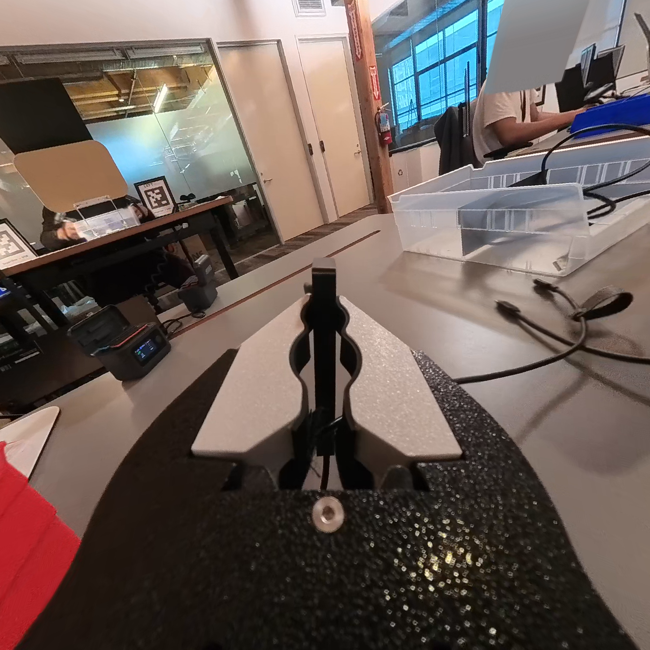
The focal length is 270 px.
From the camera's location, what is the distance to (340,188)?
4739 millimetres

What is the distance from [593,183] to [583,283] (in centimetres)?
21.7

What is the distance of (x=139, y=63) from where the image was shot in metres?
2.896

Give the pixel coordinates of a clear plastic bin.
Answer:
(492, 225)

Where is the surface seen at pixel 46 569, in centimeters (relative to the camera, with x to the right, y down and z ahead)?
(-15.0, 13.1, 14.7)

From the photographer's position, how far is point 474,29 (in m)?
4.009

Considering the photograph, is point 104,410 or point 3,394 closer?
point 104,410

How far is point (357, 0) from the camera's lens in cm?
269.5

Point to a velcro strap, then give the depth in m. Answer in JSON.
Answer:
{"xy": [601, 302], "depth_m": 0.237}

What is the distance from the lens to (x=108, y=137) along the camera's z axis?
113.60 inches

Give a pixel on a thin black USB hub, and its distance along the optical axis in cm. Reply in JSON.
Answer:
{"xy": [323, 278], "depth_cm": 11.7}

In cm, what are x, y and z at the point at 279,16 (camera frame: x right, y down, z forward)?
(-57.7, -394.3, 348.1)

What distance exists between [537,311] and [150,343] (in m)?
0.479

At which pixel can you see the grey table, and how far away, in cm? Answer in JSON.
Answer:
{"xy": [439, 291], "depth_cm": 35.8}

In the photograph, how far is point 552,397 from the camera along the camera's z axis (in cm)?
19.3

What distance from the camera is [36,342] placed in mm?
463

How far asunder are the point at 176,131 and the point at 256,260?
5.599ft

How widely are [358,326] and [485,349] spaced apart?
0.641ft

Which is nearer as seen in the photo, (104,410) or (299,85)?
(104,410)

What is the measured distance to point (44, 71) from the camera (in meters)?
2.545

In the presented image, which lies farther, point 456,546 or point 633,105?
point 633,105
